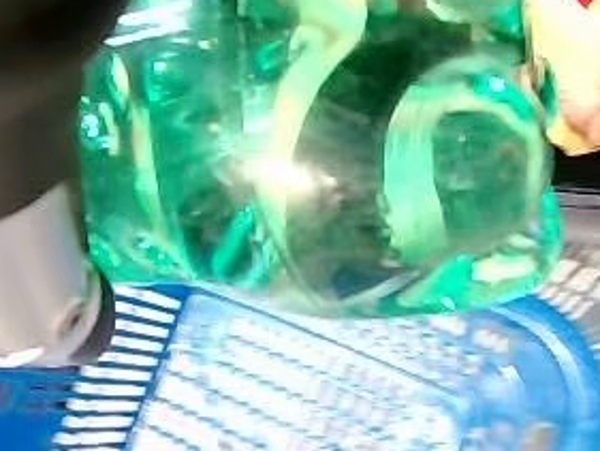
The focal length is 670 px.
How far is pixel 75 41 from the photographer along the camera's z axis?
0.190 ft

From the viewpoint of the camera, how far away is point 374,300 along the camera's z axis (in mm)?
103

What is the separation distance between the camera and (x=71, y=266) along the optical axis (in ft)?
0.286

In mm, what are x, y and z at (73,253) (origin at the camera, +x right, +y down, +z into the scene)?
(-29, 4, 86)

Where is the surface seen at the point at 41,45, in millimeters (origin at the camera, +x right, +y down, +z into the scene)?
(-22, -15, 55)

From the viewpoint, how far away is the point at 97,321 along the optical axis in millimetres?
102

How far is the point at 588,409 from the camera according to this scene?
0.874ft

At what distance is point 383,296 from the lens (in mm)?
103

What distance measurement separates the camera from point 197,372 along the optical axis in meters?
0.469

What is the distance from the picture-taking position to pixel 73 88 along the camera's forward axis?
0.209ft

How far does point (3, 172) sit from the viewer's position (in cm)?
6.6
